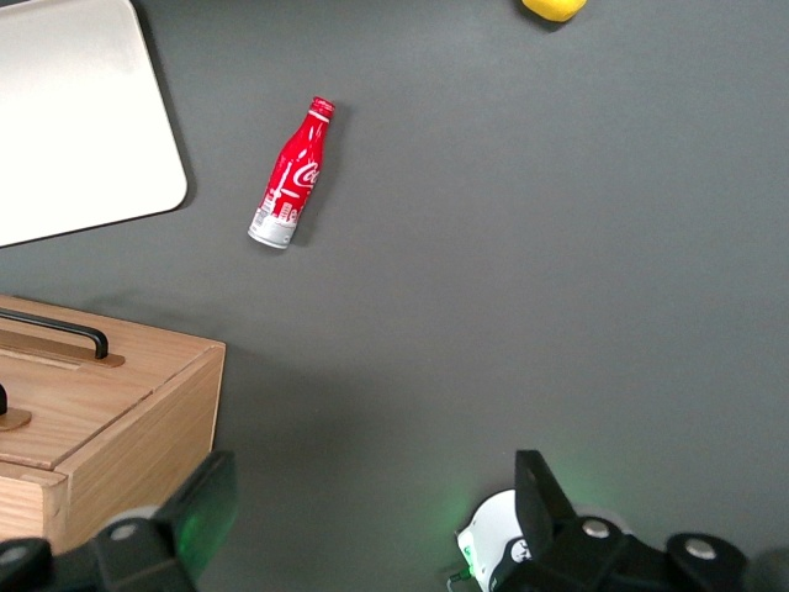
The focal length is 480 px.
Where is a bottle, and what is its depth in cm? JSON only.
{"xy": [300, 160], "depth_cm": 56.7}
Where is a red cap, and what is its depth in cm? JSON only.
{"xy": [322, 105], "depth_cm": 56.3}
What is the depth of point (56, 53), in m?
0.587
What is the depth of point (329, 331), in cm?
66.5
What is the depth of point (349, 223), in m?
0.632
